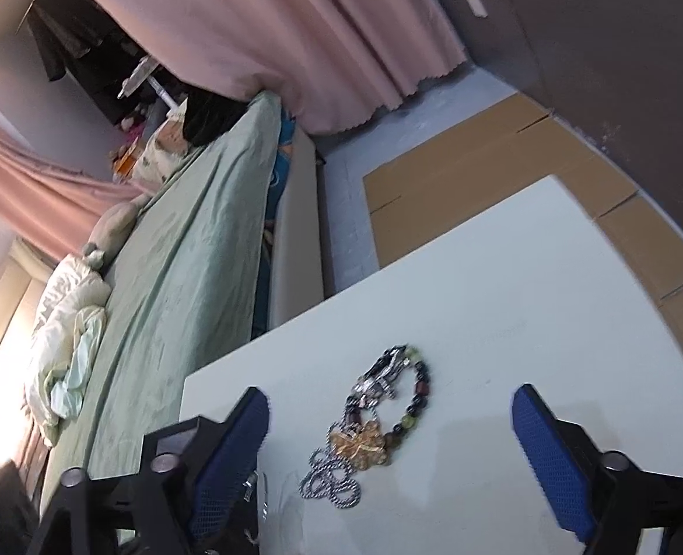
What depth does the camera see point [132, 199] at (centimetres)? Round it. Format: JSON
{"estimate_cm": 168}
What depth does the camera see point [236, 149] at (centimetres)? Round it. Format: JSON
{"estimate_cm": 96}
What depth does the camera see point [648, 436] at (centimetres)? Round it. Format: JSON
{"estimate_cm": 11}
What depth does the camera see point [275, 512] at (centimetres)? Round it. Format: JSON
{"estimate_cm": 22}
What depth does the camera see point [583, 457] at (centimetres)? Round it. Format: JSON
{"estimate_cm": 6}
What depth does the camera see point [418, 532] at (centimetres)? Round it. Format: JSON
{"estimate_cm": 16}
